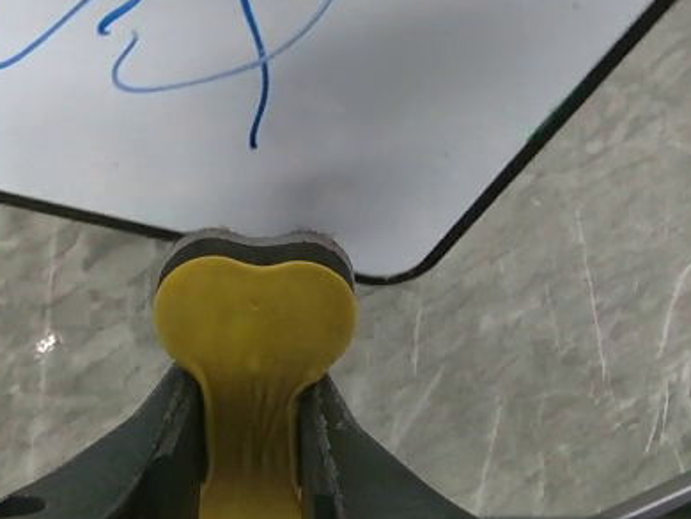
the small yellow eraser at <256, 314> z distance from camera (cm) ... 12.0
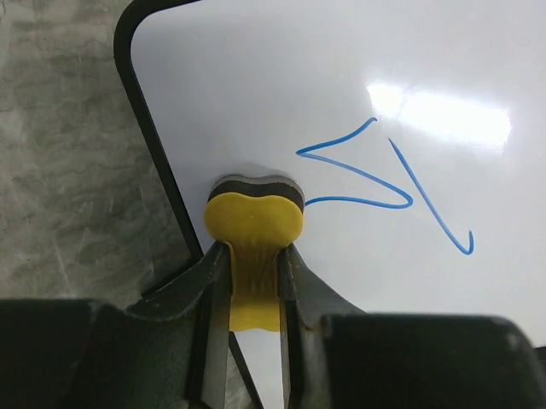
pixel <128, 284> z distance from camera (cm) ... 16.0
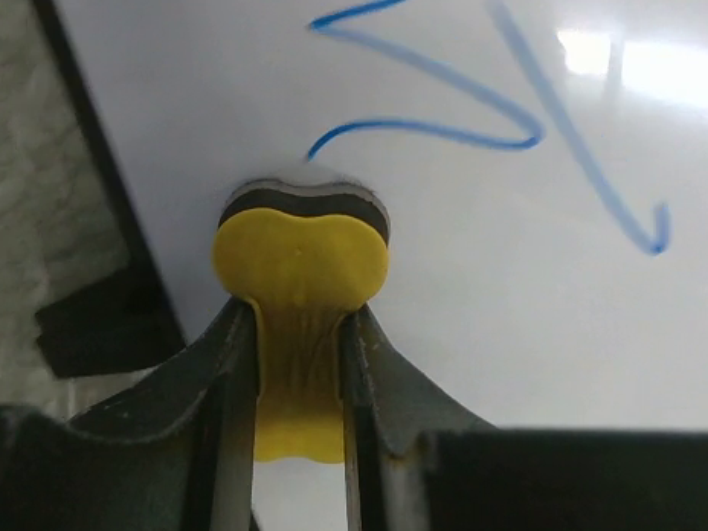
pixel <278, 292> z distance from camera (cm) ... 12.5
